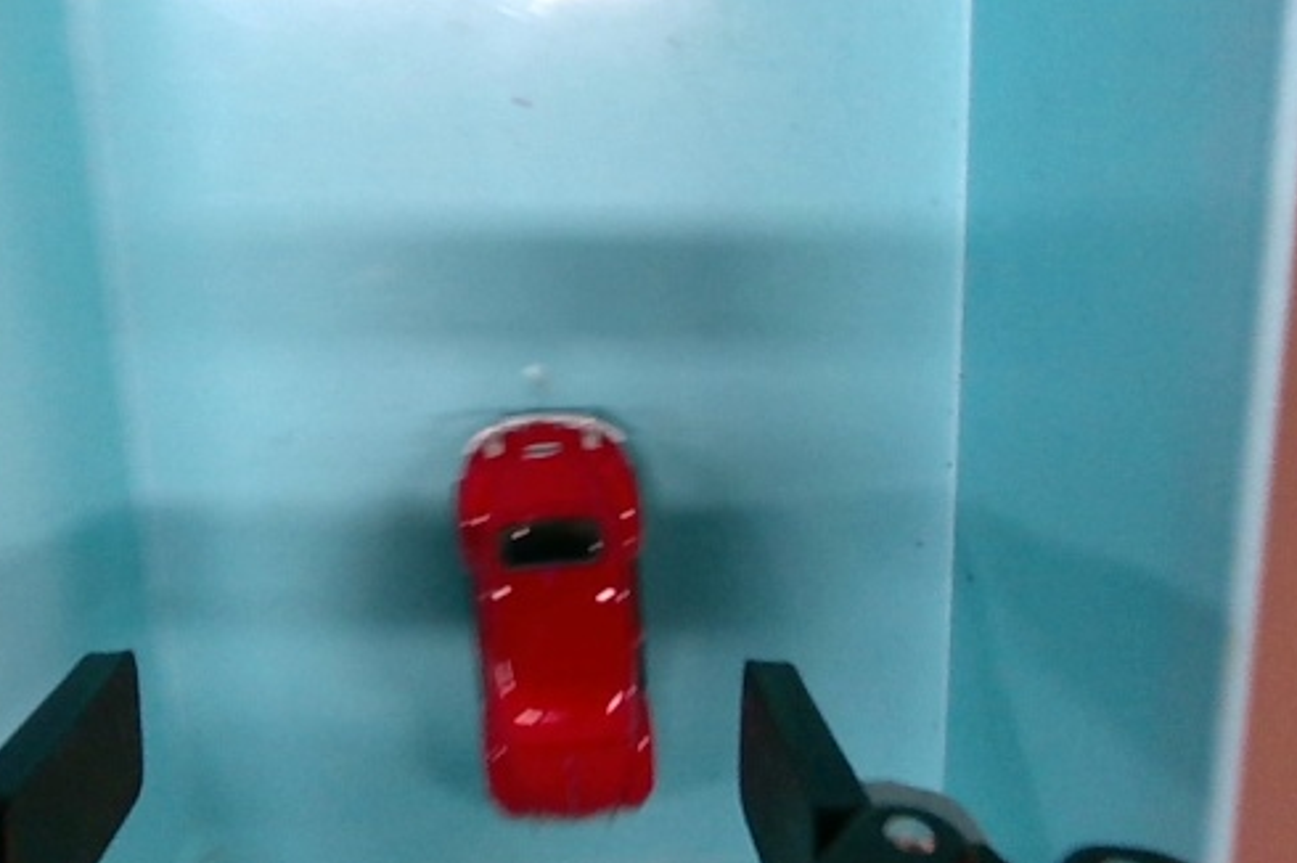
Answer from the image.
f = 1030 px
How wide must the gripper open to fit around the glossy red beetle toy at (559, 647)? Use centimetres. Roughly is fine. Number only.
4

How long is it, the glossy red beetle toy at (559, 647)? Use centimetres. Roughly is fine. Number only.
10

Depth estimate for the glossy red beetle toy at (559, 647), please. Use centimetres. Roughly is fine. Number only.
25

